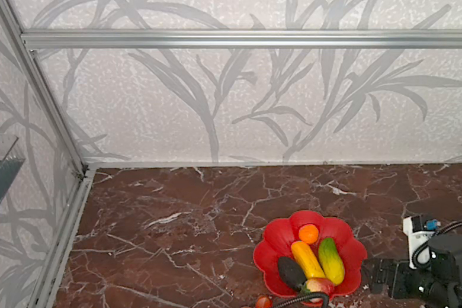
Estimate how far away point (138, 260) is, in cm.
104.2
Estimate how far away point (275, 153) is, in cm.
125.9
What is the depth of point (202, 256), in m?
1.045
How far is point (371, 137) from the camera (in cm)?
121.6
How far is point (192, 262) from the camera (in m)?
1.041
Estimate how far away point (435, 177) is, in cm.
121.9
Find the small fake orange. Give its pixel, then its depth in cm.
(308, 233), 104.5 cm
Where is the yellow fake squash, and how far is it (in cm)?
(311, 266), 98.0 cm
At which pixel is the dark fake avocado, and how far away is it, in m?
(291, 273), 0.969 m
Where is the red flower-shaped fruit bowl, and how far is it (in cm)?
(279, 235), 106.2 cm
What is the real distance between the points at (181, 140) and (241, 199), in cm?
24.1
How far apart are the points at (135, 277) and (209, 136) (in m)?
0.433
